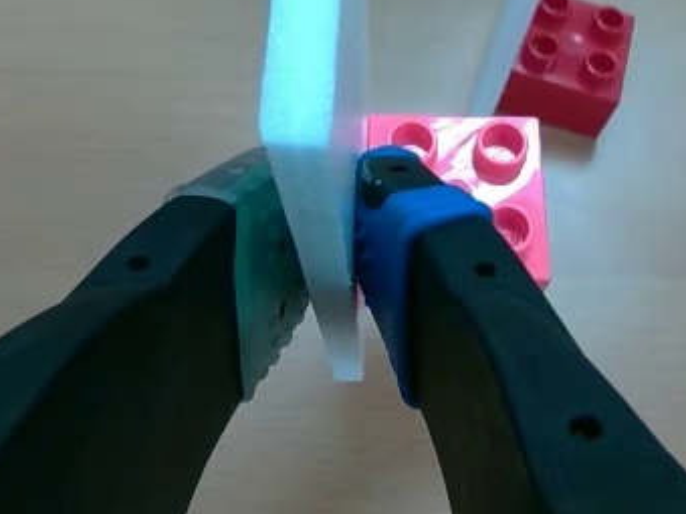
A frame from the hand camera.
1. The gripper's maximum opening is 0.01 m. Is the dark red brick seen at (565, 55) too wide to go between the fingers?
yes
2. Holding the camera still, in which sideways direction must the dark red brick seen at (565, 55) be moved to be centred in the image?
left
